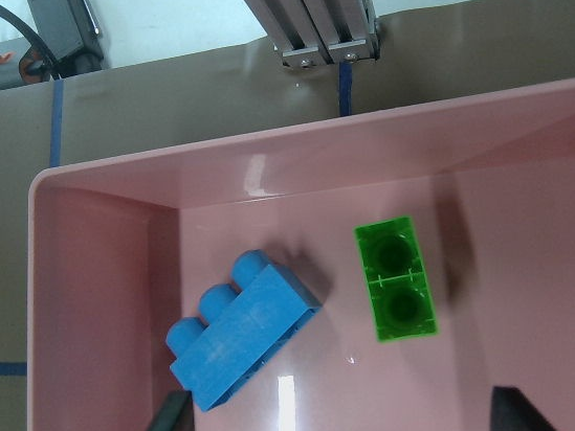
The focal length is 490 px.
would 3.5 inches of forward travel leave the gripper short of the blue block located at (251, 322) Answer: yes
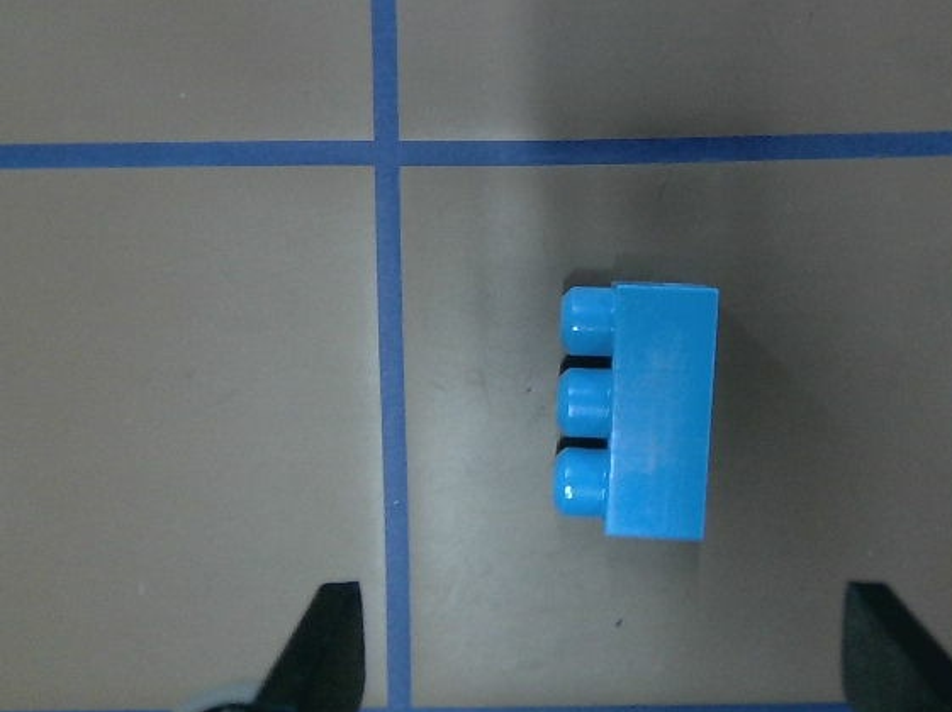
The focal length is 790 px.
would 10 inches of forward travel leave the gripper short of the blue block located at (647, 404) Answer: no
